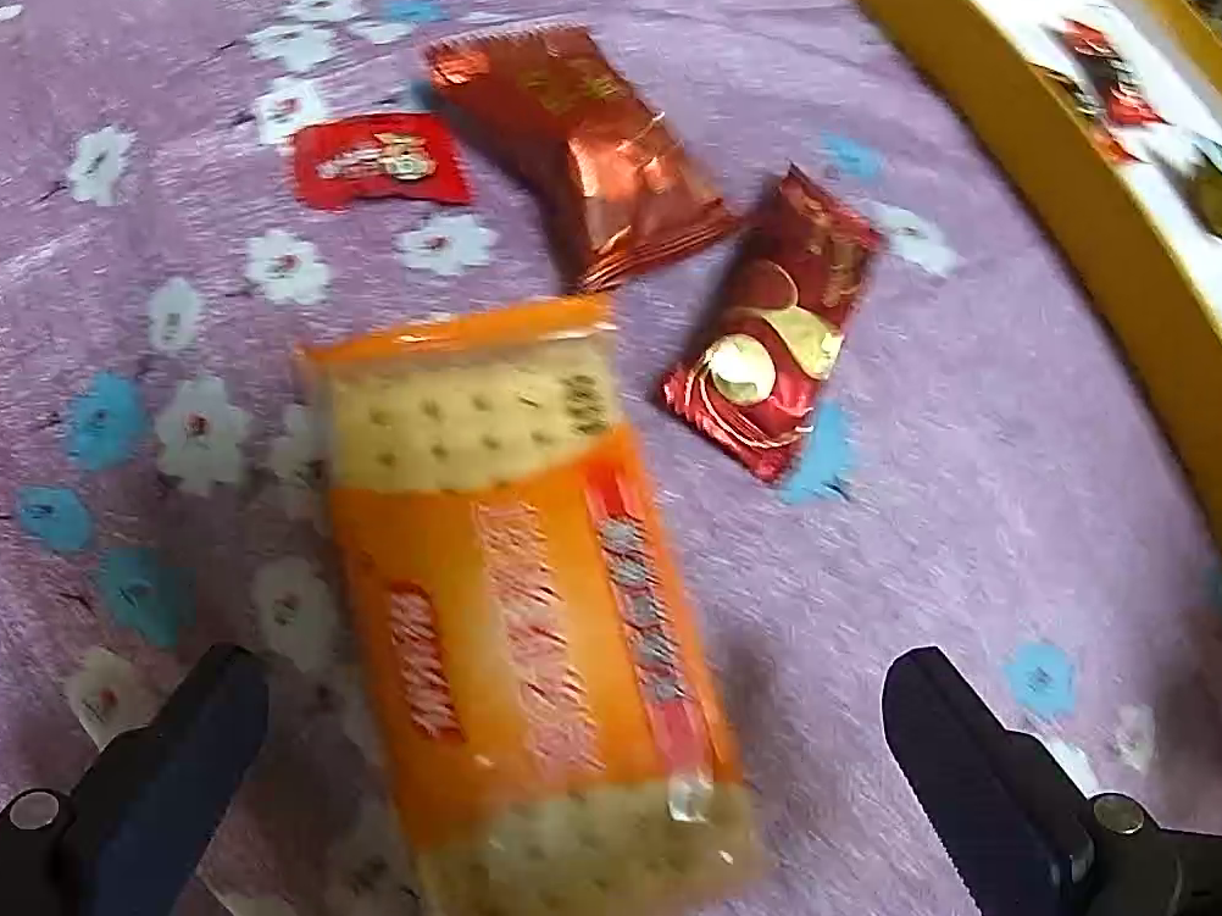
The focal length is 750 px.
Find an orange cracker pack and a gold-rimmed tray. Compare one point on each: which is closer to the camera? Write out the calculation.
Orange cracker pack: pixel (526, 628), depth ≈ 11.7 cm
Gold-rimmed tray: pixel (988, 79), depth ≈ 20.7 cm
Comparison: 11.7 < 20.7
Closer to the camera: orange cracker pack
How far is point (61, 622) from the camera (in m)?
0.122
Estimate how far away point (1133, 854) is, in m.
0.054
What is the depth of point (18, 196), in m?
0.154
